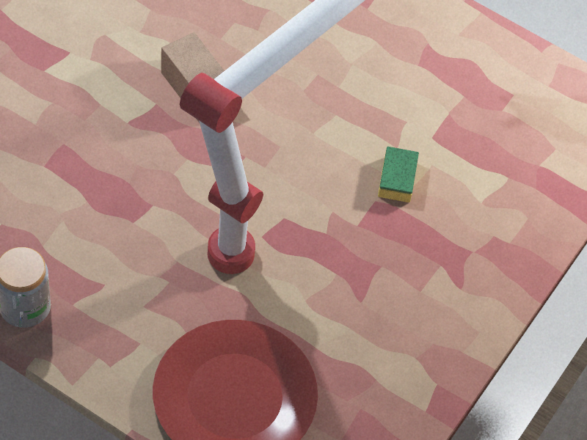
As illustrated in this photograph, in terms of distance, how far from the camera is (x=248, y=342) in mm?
2861

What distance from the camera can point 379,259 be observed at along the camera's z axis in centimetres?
297.7

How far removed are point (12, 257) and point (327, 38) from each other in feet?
2.545

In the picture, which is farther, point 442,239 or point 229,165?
point 442,239

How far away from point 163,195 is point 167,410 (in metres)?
0.414

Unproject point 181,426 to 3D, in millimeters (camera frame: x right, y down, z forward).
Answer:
(-175, 323, 2770)

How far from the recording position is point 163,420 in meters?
2.768

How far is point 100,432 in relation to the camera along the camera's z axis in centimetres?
356.3

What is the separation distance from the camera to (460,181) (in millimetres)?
3076

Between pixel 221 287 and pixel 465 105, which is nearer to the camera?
pixel 221 287

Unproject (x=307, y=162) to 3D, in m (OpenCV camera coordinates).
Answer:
(0.024, -0.100, 3.074)

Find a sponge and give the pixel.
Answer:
[398, 174]

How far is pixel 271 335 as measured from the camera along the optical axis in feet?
9.401

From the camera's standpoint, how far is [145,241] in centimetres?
296.3

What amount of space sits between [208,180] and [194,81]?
1.904 feet

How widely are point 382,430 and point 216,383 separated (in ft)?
0.897

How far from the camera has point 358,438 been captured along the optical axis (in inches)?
110.03

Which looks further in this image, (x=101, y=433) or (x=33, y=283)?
(x=101, y=433)
